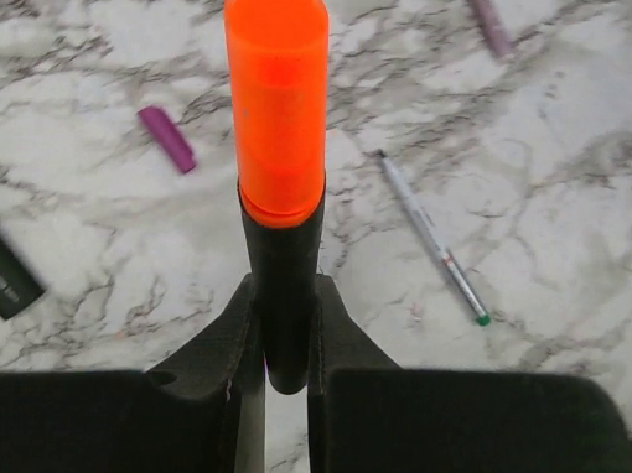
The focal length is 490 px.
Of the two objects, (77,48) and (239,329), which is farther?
(77,48)

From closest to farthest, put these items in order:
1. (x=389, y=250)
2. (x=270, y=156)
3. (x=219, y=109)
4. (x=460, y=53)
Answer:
1. (x=270, y=156)
2. (x=219, y=109)
3. (x=389, y=250)
4. (x=460, y=53)

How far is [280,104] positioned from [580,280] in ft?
1.141

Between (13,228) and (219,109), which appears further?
(219,109)

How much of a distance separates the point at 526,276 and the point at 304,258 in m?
0.285

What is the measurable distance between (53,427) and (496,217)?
1.109 feet

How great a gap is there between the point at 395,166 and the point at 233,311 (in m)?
0.225

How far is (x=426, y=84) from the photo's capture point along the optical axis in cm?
32.7

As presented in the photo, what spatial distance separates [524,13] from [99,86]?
0.299 meters

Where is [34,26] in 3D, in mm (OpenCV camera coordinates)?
(-156, -116, 263)

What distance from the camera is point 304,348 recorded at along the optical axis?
0.295 feet

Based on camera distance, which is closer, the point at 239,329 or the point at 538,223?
the point at 239,329

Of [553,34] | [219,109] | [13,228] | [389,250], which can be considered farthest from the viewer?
[553,34]

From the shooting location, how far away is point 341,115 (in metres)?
0.310

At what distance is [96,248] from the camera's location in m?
0.268

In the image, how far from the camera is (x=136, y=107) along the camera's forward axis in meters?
0.276

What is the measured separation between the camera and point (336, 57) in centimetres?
31.0

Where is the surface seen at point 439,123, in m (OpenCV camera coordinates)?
(0.084, -0.077, 0.328)

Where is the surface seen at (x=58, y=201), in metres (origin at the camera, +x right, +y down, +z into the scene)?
(-0.141, -0.019, 0.263)

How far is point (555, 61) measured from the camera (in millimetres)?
357

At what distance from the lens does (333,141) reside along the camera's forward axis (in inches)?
12.10

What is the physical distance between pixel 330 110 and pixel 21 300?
8.07 inches

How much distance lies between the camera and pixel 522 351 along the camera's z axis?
33.8 centimetres
